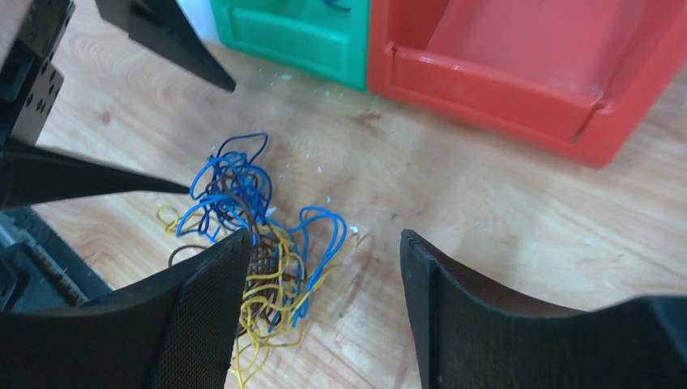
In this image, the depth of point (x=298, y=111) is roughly 24.6 cm.
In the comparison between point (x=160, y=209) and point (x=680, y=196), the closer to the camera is point (x=680, y=196).
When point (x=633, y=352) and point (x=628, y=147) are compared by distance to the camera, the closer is point (x=633, y=352).
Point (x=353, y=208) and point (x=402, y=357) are 8.8 cm apart.
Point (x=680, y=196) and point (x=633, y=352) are 17.3 cm apart.
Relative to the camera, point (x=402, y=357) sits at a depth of 18.7 cm.
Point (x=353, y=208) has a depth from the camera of 21.5 cm.
